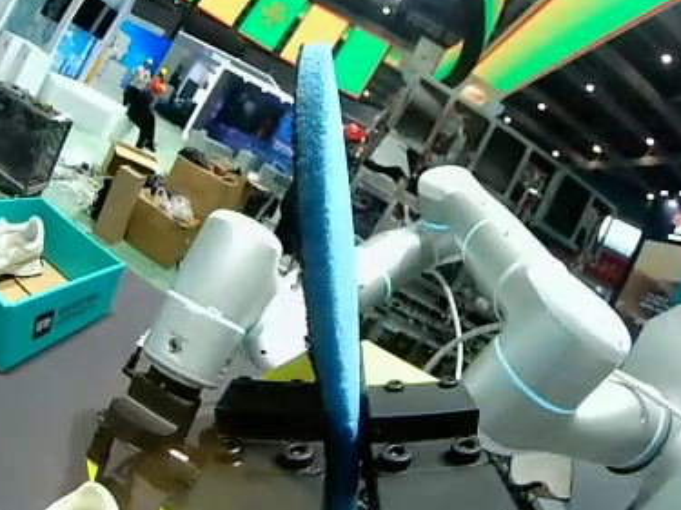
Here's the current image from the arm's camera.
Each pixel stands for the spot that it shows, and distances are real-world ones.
Distance (point (551, 126), point (89, 98)): 7.87 m
point (431, 423) depth: 0.08 m
point (106, 80) / point (198, 296) distance: 6.71 m
deeper of point (89, 98) and point (198, 296): point (89, 98)
measured depth of point (222, 95): 6.22 m
